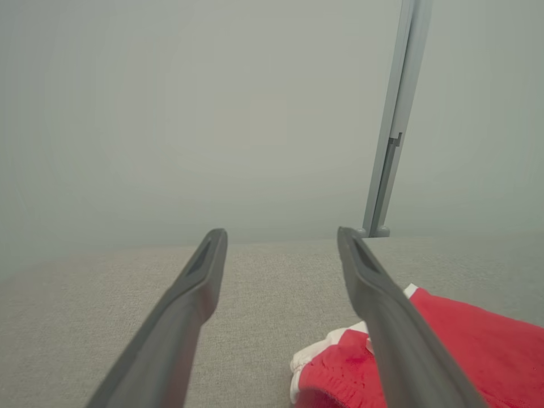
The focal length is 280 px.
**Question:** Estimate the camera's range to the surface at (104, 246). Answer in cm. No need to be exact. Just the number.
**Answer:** 68

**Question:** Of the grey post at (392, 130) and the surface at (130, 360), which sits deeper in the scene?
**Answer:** grey post at (392, 130)

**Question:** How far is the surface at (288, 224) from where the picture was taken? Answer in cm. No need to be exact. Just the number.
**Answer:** 74

